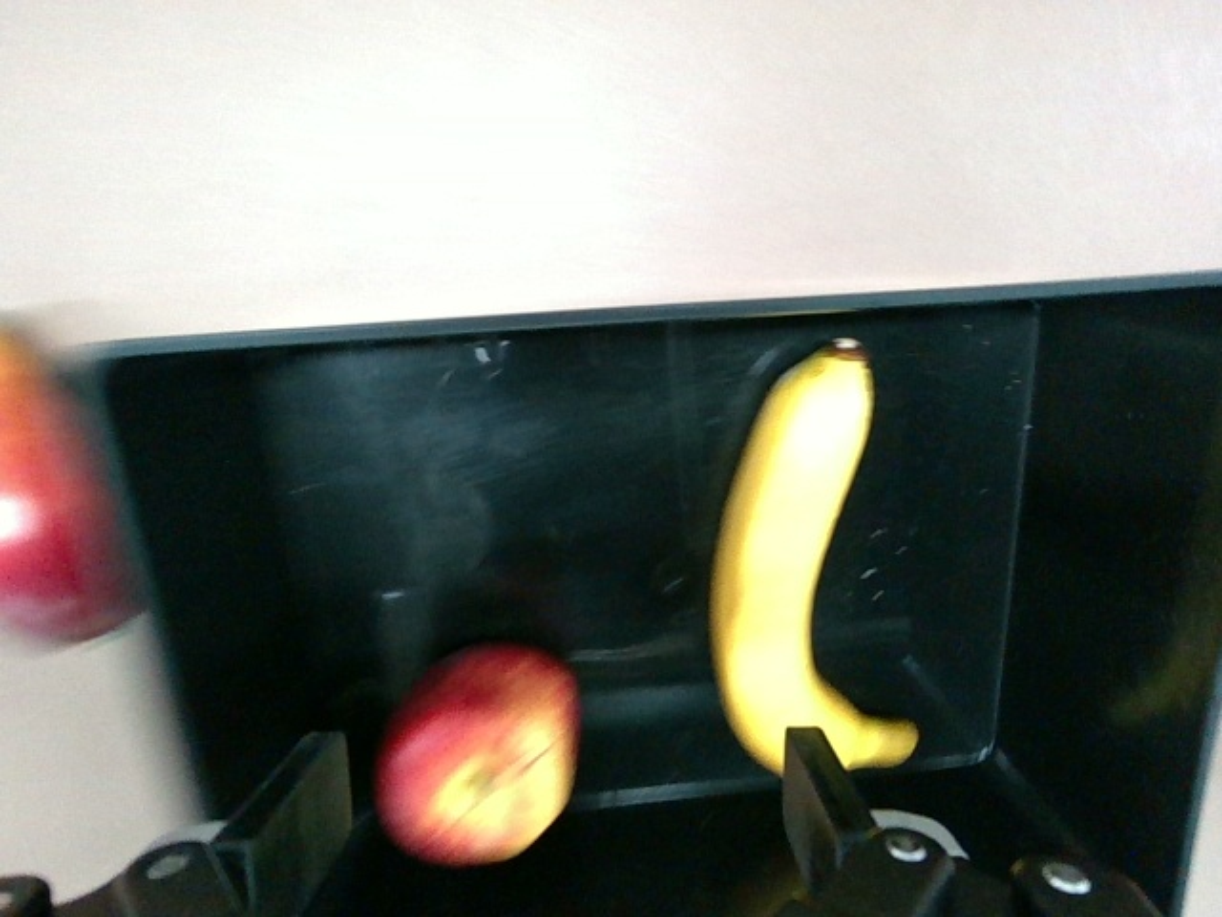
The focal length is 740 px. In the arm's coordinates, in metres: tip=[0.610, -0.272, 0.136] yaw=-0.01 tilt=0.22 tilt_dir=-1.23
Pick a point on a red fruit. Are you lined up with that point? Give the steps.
Red fruit: at (60, 535)
Spot straight below the gripper: (563, 517)
Gap right in the image ≈ -0.163 m
Gap up in the image ≈ 0.019 m (as if seen from straight overhead; perspective puts the point's pixel below the landing spot)
Image right, in the arm's axes = (cos(yaw), sin(yaw)) = (cos(-0.01), sin(-0.01)) = (1.000, -0.010)
Image up, in the arm's axes = (-sin(yaw), cos(yaw)) = (0.010, 1.000)
Move = gap right × image right + gap up × image up = -0.163 × (1.000, -0.010) + 0.019 × (0.010, 1.000) = (-0.163, 0.021) m
Goal = tip + move = (0.610, -0.272) + (-0.163, 0.021) = (0.447, -0.251) m
Length of the move = √((-0.163)² + 0.021²) = 0.164 m
Lined up (within 0.02 m)? 0.164 ≥ 0.02, so no
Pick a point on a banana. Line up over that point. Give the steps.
Banana: at (795, 554)
Spot straight below the gripper: (563, 517)
Gap right in the image ≈ 0.087 m
Gap up in the image ≈ -0.007 m
Image right, in the arm's axes = (cos(yaw), sin(yaw)) = (cos(-0.01), sin(-0.01)) = (1.000, -0.010)
Image up, in the arm's axes = (-sin(yaw), cos(yaw)) = (0.010, 1.000)
Move = gap right × image right + gap up × image up = 0.087 × (1.000, -0.010) + (-0.007) × (0.010, 1.000) = (0.087, -0.008) m
Goal = tip + move = (0.610, -0.272) + (0.087, -0.008) = (0.697, -0.280) m
Length of the move = √(0.087² + (-0.008)²) = 0.087 m
Lined up before the move (within 0.02 m)? 0.087 ≥ 0.02, so no
